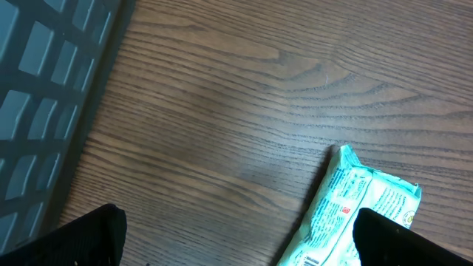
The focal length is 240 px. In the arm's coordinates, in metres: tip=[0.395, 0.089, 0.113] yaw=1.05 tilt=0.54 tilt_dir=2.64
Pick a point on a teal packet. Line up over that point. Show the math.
Teal packet: pixel (357, 188)
Spot straight below the gripper: (237, 182)
Offset right in the image ~ 0.091 m
Offset up in the image ~ -0.001 m
Image right, in the arm's axes = (cos(yaw), sin(yaw)) = (cos(1.05), sin(1.05)) = (0.498, 0.867)
Image up, in the arm's axes = (-sin(yaw), cos(yaw)) = (-0.867, 0.498)
Move = offset right * image right + offset up * image up = 0.091 * (0.498, 0.867) + (-0.001) * (-0.867, 0.498) = (0.046, 0.078) m
Target = tip + move = (0.395, 0.089) + (0.046, 0.078) = (0.441, 0.167) m
Length of the move = sqrt(0.046**2 + 0.078**2) = 0.091 m
Lined up to begin with (within 0.02 m)? 0.091 >= 0.02, so no
